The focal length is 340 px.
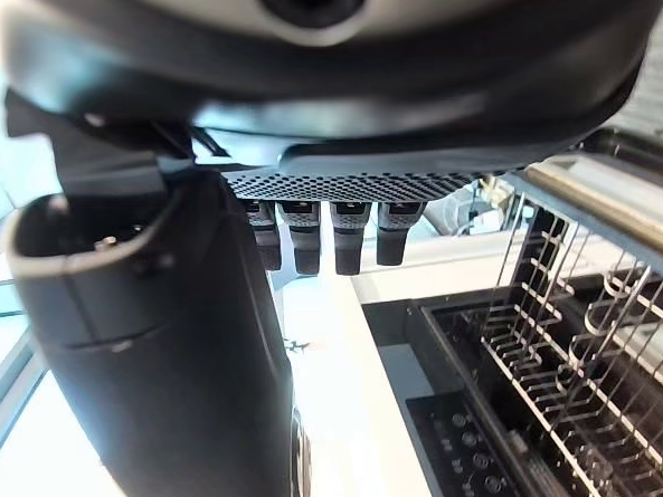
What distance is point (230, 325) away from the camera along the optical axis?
66 millimetres

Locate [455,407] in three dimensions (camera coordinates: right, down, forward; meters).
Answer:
(0.164, 0.211, 0.447)

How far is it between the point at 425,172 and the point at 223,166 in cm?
4.3

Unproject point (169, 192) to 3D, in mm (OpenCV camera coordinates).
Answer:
(-28, -10, 58)

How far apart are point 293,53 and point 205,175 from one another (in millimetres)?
30

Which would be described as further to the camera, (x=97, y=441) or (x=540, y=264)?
(x=540, y=264)

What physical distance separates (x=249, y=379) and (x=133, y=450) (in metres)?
0.024

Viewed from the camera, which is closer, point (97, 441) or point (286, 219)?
point (97, 441)

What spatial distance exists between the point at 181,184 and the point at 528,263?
61.8 cm

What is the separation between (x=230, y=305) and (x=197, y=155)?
0.029m

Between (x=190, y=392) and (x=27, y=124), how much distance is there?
0.167 ft

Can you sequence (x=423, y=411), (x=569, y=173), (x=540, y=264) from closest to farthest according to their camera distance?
(x=569, y=173) → (x=423, y=411) → (x=540, y=264)

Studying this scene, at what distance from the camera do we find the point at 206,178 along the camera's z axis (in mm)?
65

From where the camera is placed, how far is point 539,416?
18.46 inches

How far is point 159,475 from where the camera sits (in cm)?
6.6

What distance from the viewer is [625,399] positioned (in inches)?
18.36

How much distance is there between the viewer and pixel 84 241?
0.190 feet

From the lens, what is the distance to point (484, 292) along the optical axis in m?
0.639

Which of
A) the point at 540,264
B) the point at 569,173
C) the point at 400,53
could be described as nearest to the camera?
the point at 400,53

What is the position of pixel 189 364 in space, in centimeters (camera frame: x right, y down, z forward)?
(-2.6, 2.1, 6.0)

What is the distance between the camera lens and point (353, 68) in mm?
48

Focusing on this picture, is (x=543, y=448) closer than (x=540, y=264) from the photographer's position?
Yes

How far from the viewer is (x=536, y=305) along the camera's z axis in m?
0.594
